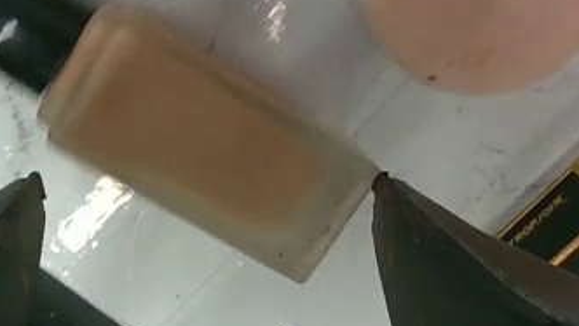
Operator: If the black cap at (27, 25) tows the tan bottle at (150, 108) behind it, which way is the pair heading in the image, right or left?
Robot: Left.
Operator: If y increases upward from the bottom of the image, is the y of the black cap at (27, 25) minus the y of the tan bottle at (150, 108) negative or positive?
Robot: Positive.
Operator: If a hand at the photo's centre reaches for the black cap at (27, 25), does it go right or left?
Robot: Left.
